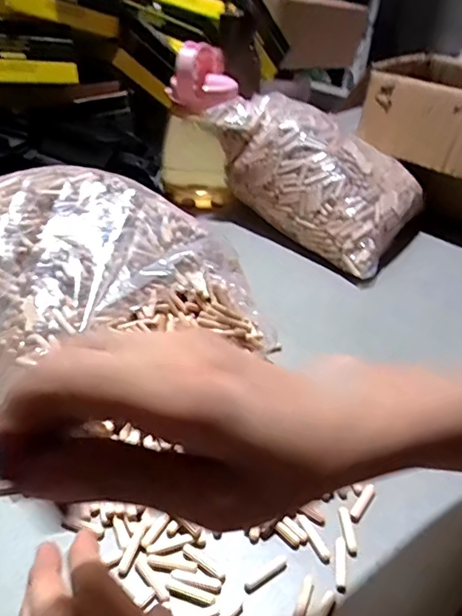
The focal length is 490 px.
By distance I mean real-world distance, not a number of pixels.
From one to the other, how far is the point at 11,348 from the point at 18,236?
10.1cm

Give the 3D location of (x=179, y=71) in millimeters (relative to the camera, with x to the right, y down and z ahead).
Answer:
(-66, -306, 634)

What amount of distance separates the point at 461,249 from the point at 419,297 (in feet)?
0.303

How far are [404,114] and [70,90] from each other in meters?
0.528

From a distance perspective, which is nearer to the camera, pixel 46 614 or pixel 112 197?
pixel 46 614

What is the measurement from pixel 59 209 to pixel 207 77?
1.031 feet

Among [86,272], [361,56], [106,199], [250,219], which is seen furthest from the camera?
[361,56]

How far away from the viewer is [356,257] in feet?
1.855

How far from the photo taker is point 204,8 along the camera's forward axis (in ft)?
2.761

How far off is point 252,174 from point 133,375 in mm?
528

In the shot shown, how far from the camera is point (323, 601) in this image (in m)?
0.280

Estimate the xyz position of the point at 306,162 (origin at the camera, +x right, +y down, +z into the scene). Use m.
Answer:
(0.094, -0.180, 0.608)

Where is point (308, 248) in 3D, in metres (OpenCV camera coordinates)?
(0.098, -0.076, 0.619)

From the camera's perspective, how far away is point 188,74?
628 millimetres

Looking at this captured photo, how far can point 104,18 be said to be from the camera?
0.765 m

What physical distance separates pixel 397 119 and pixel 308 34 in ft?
1.892

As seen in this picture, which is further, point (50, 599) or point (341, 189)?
point (341, 189)

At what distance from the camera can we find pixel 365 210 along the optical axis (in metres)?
0.585

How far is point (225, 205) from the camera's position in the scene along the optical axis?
2.393ft

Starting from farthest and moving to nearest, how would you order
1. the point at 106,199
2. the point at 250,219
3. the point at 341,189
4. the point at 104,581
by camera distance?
the point at 250,219, the point at 341,189, the point at 106,199, the point at 104,581

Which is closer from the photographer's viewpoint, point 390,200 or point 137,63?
point 390,200

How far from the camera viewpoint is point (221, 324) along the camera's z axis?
0.435 meters

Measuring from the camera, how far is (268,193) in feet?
2.052
